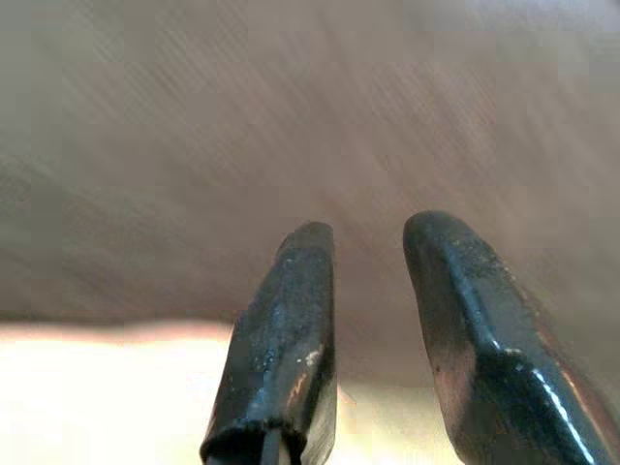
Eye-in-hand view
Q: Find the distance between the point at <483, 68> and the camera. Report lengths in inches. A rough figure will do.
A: 8
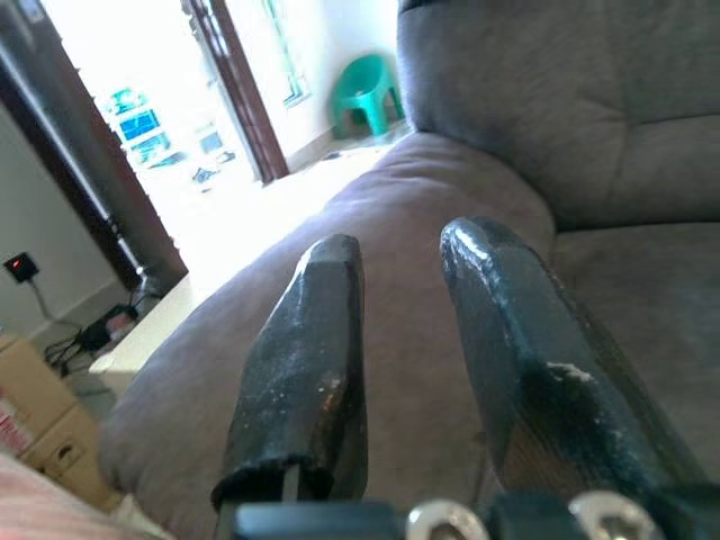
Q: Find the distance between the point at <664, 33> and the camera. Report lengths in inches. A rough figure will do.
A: 20
